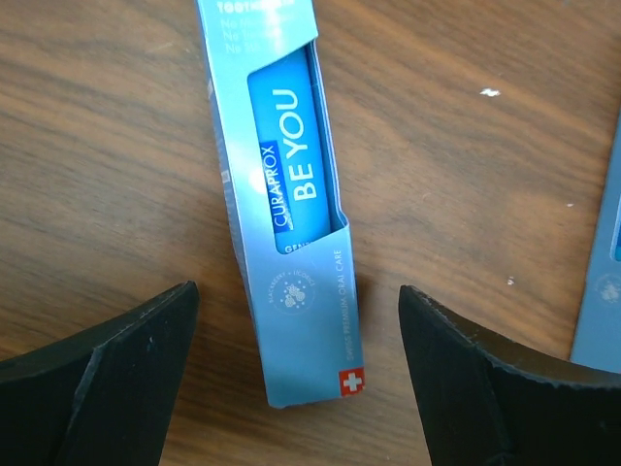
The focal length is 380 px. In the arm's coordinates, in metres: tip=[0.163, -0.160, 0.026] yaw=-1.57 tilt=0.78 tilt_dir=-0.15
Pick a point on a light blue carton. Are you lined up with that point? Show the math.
Light blue carton: at (298, 279)
Spot straight below the gripper: (295, 298)
Offset right in the image ~ -0.001 m
Offset up in the image ~ 0.011 m
Image right, in the arm's axes = (cos(yaw), sin(yaw)) = (cos(-1.57), sin(-1.57)) = (0.001, -1.000)
Image up, in the arm's axes = (-sin(yaw), cos(yaw)) = (1.000, 0.001)
Move = offset right * image right + offset up * image up = -0.001 * (0.001, -1.000) + 0.011 * (1.000, 0.001) = (0.011, 0.001) m
New position = tip + move = (0.163, -0.160) + (0.011, 0.001) = (0.174, -0.159) m
Length of the move = sqrt(0.011**2 + 0.001**2) = 0.011 m
Lined up (within 0.02 m)? 0.011 < 0.02, so yes
